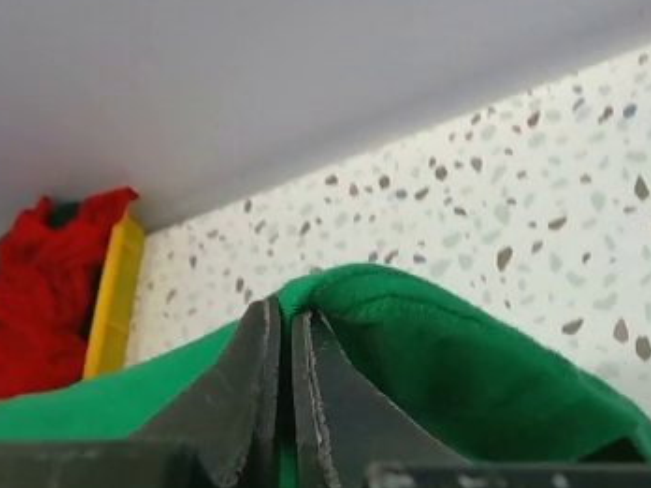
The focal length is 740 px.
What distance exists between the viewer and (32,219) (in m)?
1.009

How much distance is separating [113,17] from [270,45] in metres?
0.171

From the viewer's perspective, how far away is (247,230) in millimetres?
935

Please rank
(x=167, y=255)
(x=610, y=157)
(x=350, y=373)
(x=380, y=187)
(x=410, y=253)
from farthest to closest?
(x=167, y=255) → (x=380, y=187) → (x=410, y=253) → (x=610, y=157) → (x=350, y=373)

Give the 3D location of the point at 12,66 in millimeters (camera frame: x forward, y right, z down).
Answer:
(833, -364, -207)

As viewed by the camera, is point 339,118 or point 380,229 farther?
point 339,118

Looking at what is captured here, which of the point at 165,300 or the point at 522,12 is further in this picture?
the point at 165,300

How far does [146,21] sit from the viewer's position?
2.542 feet

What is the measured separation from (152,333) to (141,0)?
413mm

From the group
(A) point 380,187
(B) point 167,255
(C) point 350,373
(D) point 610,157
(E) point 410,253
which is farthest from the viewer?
(B) point 167,255

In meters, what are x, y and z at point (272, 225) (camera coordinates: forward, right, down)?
(0.914, -0.067, -0.024)

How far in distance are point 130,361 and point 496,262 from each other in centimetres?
48.5

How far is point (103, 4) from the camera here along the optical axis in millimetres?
757

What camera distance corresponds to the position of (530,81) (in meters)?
0.802

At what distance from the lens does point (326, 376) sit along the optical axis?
100 mm

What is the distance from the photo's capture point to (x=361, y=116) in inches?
34.83

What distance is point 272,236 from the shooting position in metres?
0.904

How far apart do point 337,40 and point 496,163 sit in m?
0.214

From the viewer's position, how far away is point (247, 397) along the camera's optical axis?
92mm

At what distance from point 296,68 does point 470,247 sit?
0.281m

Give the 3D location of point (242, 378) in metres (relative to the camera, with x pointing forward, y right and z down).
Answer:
(0.098, -0.011, 0.018)

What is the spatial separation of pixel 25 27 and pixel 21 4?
3.0cm

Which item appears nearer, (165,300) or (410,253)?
(410,253)
